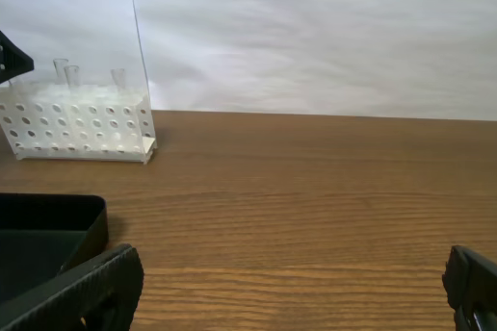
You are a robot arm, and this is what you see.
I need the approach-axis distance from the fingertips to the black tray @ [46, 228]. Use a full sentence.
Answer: Ignoring sideways offset, the black tray @ [46, 228] is ahead of the fingertips along the gripper's pointing direction by 18.2 cm.
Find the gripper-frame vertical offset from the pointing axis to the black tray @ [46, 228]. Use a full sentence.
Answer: The TCP, moving up or down in the tool frame to center on the black tray @ [46, 228], needs to go 13.8 cm down.
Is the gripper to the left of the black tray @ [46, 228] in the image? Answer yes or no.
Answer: no
